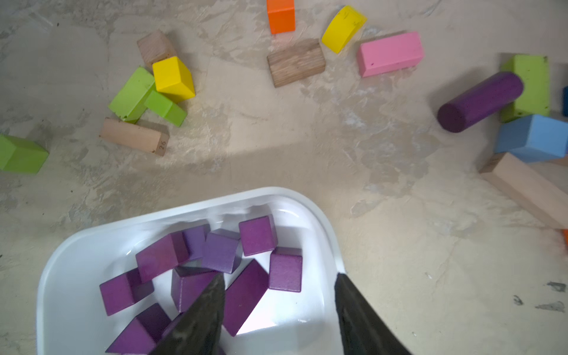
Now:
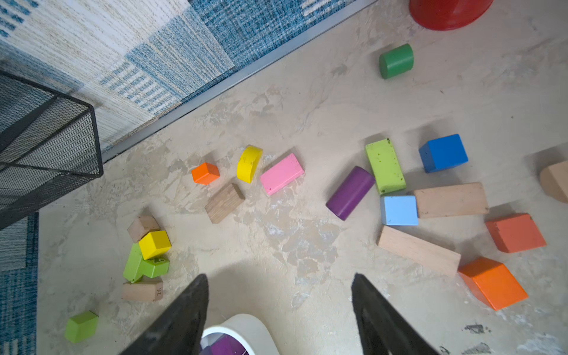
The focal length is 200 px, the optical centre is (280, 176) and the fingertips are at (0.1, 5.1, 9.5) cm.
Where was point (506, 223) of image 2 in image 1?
out of view
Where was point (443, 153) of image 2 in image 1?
out of view
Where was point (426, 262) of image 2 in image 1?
[542, 205]
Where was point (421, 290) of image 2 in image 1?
[513, 235]
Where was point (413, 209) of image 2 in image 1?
[561, 141]
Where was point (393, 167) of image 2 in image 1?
[540, 91]
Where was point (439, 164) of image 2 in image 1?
out of view
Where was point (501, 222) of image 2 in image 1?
out of view
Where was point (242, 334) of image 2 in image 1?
[311, 209]
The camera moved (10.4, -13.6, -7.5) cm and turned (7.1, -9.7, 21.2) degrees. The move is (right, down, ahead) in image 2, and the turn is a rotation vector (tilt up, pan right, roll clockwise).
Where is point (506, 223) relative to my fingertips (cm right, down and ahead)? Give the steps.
In image 1: out of view, so can't triangulate
Depth by eye ≈ 19.7 cm
Right of the camera ≈ 22.3 cm
Down from the camera ≈ 4.4 cm
Offset = (right, down, depth) - fingertips = (22.3, 4.4, 19.7) - (0.1, 5.1, 9.5) = (22.2, -0.7, 10.2) cm
Between the fingers? no
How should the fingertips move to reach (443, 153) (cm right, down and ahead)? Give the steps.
In image 1: out of view, so can't triangulate
Depth by eye ≈ 21.1 cm
Right of the camera ≈ 17.3 cm
Down from the camera ≈ -2.3 cm
Offset = (right, down, depth) - fingertips = (17.3, -2.3, 21.1) - (0.1, 5.1, 9.5) = (17.2, -7.4, 11.6) cm
Between the fingers? no
